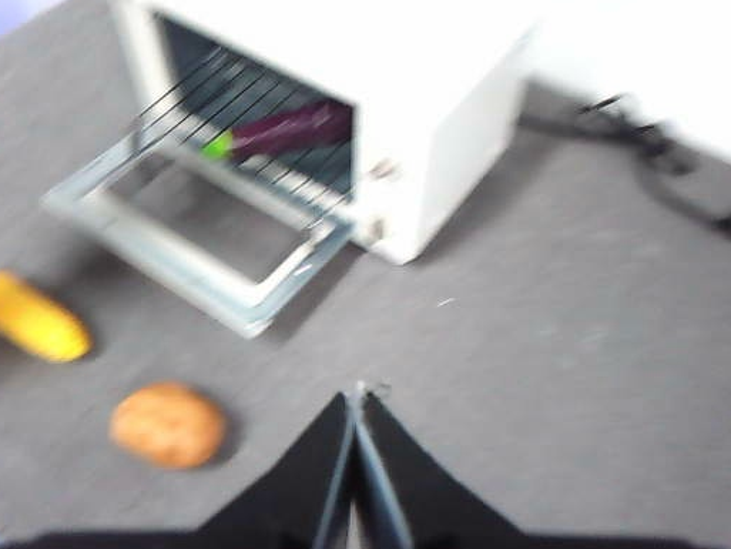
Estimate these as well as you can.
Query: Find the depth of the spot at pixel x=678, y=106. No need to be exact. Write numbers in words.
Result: Seventy-nine centimetres
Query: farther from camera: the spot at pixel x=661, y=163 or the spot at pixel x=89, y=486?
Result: The spot at pixel x=661, y=163
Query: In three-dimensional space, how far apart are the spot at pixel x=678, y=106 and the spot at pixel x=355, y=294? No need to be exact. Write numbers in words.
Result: Forty-six centimetres
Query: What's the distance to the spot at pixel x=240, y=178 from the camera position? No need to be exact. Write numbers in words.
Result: Seventy-one centimetres
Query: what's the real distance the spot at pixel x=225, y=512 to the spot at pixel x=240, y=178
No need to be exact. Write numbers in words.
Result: Sixty-six centimetres
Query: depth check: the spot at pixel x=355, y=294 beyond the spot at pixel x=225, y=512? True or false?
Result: True
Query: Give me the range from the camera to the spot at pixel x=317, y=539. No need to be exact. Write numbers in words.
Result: Eight centimetres
